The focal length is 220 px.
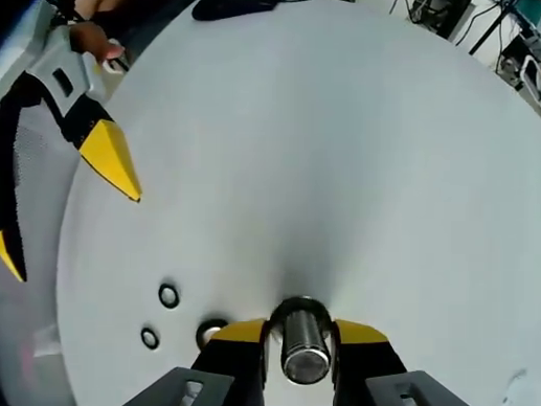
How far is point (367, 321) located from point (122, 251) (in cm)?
18.8

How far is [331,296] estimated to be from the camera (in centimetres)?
12.7

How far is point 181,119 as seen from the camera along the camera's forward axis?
0.167 metres

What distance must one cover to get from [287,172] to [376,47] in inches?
6.99

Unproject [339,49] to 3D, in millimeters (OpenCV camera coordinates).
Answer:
(63, -153, 174)

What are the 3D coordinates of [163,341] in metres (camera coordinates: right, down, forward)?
(-0.082, 0.099, 0.127)

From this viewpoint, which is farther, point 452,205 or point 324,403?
point 452,205

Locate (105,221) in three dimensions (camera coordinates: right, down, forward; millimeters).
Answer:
(-144, 11, 154)

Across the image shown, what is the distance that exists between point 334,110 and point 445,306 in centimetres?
17.4

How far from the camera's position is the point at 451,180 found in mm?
136

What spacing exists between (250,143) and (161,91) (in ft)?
0.384

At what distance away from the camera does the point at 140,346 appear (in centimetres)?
12.7

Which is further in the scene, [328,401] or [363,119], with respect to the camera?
[363,119]

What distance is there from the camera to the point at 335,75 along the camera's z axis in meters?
0.165

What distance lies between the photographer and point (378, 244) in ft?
0.431

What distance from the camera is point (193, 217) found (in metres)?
0.146

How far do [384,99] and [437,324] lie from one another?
187 millimetres

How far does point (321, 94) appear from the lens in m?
0.161

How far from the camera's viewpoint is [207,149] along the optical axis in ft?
0.515

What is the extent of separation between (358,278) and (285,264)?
48mm

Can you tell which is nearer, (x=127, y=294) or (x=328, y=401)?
(x=328, y=401)
